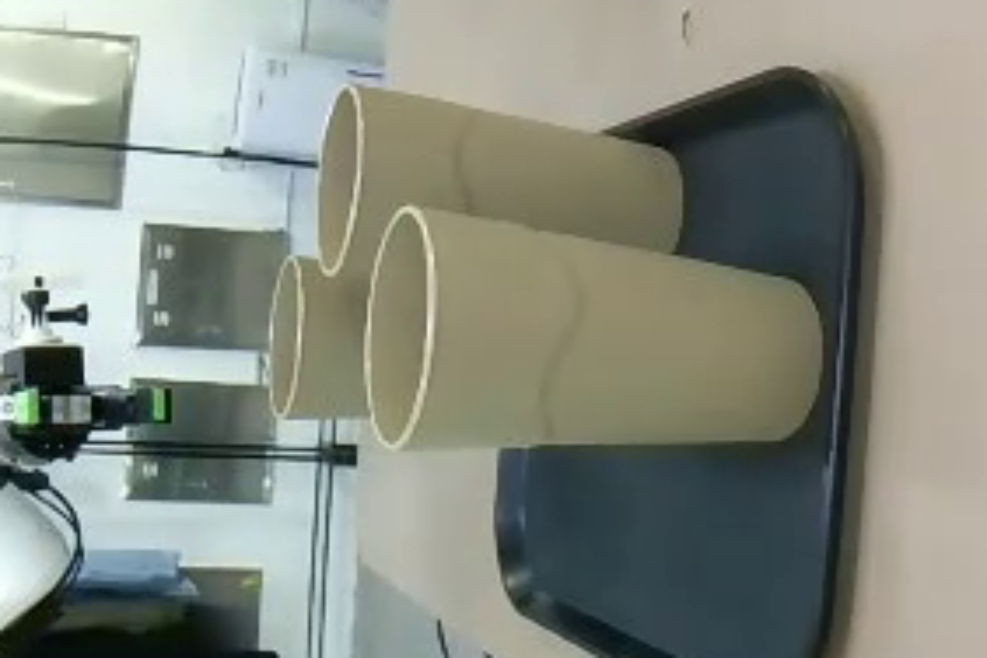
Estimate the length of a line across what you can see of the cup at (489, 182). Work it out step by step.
Actual span ≈ 16.6 cm
Edges: (320, 182), (680, 182)
Span in pixels = 680 - 320 = 360 px
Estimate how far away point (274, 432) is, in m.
4.284
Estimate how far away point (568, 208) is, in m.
0.548
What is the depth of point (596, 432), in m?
0.448
